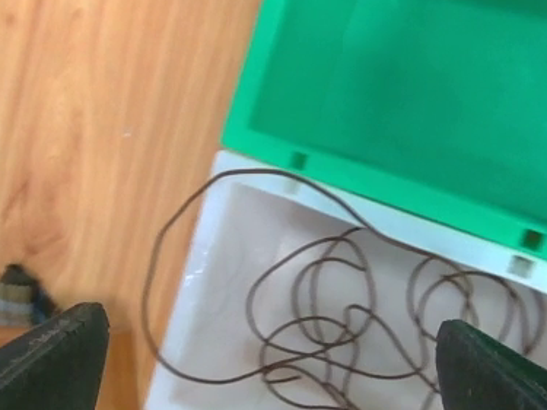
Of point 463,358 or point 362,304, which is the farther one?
point 362,304

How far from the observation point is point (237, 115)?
0.254 metres

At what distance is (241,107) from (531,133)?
132 millimetres

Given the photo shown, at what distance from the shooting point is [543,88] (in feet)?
0.925

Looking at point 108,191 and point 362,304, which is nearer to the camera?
point 362,304

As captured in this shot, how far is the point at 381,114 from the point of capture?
12.13 inches

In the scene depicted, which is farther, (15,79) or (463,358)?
(15,79)

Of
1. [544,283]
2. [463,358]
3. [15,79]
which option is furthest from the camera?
[15,79]

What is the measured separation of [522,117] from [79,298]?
26.8 centimetres

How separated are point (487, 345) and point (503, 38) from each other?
20.8 centimetres

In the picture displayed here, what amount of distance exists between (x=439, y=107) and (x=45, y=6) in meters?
0.246

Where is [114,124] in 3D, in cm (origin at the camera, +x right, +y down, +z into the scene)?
(-9.3, -4.6, 37.1)

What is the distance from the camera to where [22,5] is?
0.395m

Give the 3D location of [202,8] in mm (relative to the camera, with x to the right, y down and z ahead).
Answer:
(-39, -106, 349)

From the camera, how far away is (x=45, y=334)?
11.9 cm

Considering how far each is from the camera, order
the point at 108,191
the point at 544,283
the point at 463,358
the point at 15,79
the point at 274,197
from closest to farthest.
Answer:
the point at 463,358 < the point at 544,283 < the point at 274,197 < the point at 108,191 < the point at 15,79

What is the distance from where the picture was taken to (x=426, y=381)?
296mm

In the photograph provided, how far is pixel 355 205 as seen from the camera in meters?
0.236

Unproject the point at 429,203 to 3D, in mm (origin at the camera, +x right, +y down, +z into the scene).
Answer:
(55, 0, 225)

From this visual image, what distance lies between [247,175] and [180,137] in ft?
0.368

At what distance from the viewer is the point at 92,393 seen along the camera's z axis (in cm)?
13.7

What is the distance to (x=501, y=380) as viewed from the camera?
104 mm

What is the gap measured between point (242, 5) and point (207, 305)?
16.3 centimetres
